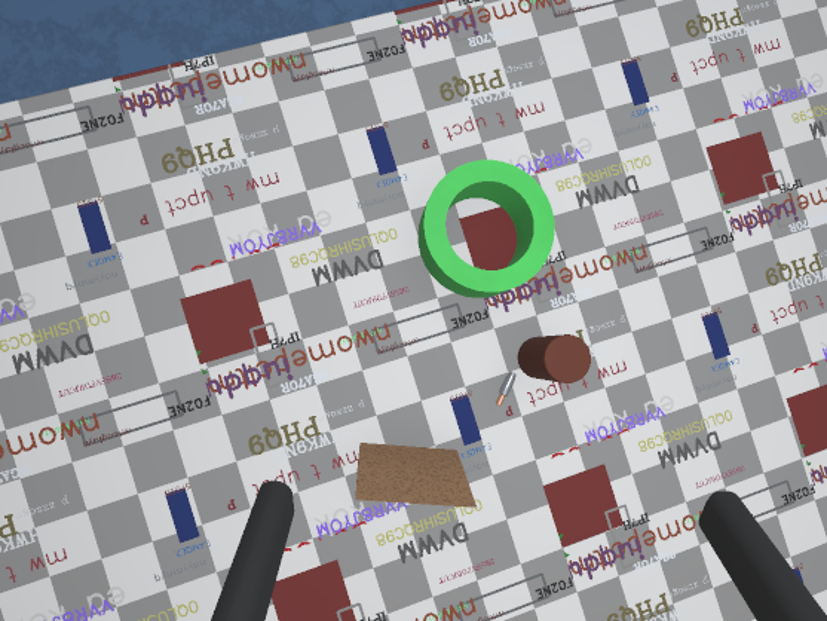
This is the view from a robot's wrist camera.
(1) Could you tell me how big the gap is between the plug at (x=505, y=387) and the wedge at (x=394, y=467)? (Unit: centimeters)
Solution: 5.5 cm
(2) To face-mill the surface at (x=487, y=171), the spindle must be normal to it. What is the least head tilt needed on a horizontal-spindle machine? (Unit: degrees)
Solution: 90 degrees
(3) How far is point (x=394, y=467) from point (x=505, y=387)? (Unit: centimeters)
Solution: 12.5 cm
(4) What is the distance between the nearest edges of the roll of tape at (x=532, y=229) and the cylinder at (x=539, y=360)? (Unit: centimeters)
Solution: 4.9 cm
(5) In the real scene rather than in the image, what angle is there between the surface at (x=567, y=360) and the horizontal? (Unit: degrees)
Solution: 0 degrees
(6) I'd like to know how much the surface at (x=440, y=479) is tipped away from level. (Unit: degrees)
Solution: 75 degrees
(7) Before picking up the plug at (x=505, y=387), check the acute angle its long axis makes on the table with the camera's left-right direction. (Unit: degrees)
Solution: 64 degrees
